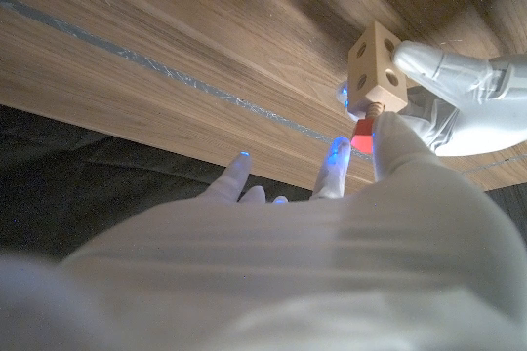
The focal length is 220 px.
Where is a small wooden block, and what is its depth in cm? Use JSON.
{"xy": [376, 82], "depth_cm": 14.1}
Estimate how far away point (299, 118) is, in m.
0.40
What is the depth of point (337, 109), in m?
0.38
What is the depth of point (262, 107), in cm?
37.5
